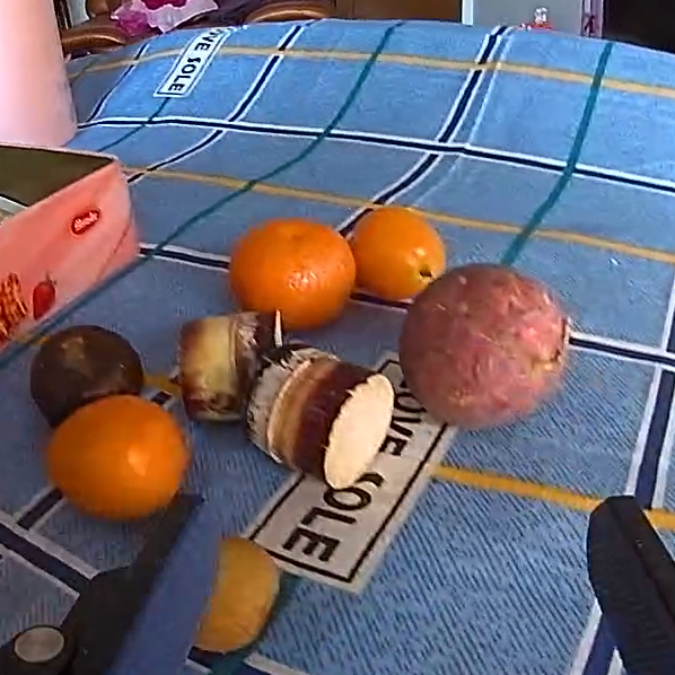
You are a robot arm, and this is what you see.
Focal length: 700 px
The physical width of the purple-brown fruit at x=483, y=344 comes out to 5 centimeters.
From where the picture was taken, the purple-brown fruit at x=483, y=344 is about 19 centimeters away.
